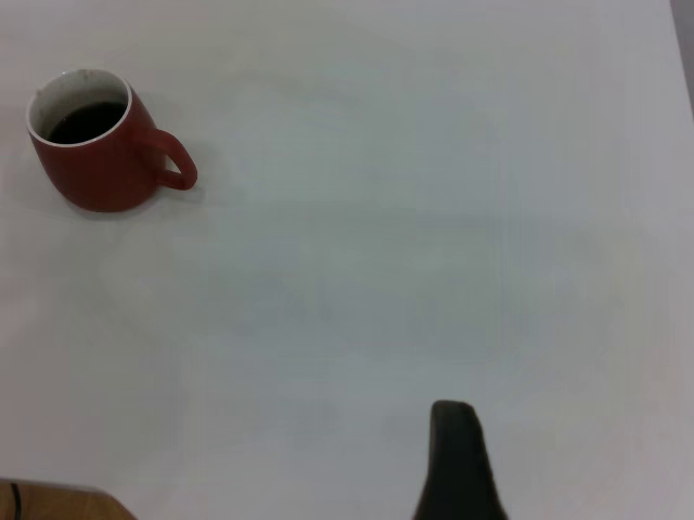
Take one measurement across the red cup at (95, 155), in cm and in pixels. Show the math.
Actual size ~ 10.1 cm
Edge pixels: (57, 189), (146, 110)
Size in the image = sqrt((146 - 57)**2 + (189 - 110)**2) = 119 px
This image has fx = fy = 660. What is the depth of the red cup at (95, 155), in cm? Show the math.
Distance from the camera = focal length * actual size / size in the image = 660 * 10.1 / 119 = 56.0 cm
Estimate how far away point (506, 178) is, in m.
0.59
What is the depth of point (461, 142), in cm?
60.8
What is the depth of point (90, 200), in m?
0.55
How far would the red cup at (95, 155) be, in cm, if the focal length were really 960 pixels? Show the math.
Distance from the camera = focal length * actual size / size in the image = 960 * 10.1 / 119 = 81.5 cm
